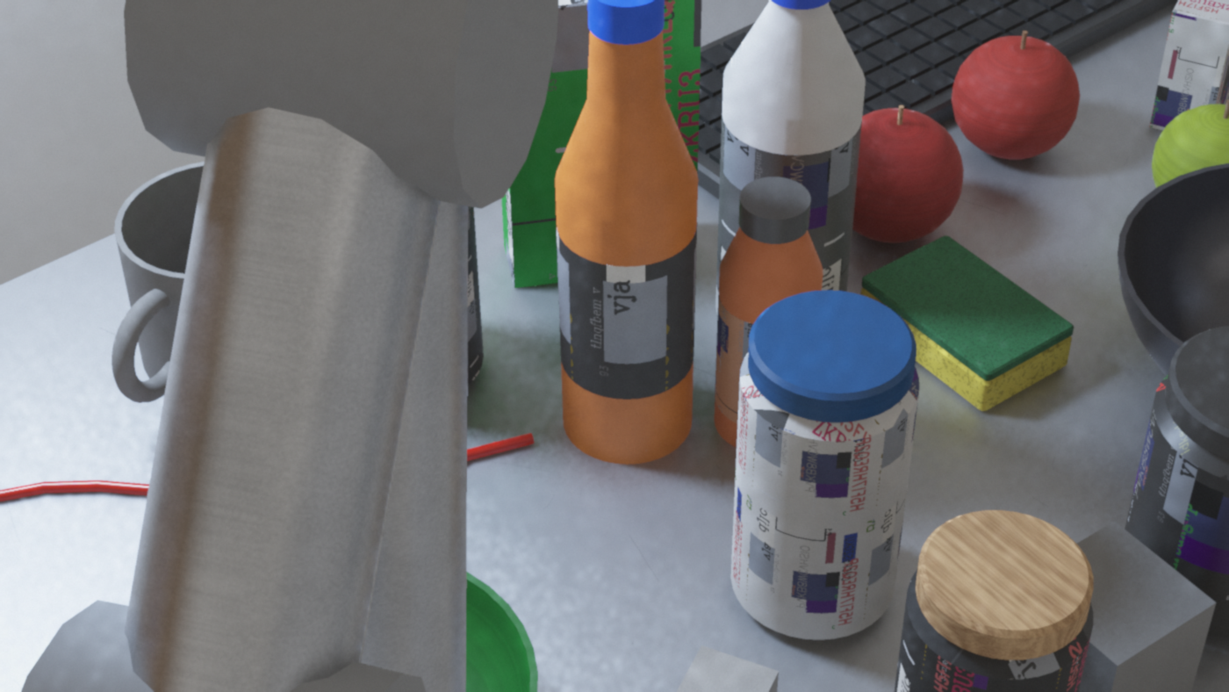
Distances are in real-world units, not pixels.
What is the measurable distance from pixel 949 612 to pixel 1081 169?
46.2cm

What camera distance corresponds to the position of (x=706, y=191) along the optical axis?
3.540ft

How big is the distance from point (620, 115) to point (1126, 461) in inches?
11.49

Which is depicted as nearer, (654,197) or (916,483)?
(654,197)

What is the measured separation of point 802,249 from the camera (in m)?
0.868

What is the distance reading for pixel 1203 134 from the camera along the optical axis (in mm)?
1022

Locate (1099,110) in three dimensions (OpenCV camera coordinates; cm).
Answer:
(26.9, -13.1, 113.3)

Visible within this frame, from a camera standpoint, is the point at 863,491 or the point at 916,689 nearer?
the point at 916,689

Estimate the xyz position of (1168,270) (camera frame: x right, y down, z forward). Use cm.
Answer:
(26.8, -3.7, 98.5)

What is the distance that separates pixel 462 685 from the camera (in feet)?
1.747

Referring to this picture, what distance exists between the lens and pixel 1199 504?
2.625 feet

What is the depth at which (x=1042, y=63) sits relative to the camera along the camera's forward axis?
41.77 inches

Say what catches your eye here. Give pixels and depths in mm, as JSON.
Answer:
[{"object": "sponge", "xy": [972, 321], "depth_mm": 959}]

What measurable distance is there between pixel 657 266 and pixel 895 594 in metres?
0.172

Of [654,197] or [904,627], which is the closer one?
[904,627]

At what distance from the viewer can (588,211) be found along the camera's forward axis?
2.745 feet

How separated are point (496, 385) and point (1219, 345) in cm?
33.4

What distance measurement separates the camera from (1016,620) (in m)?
0.687
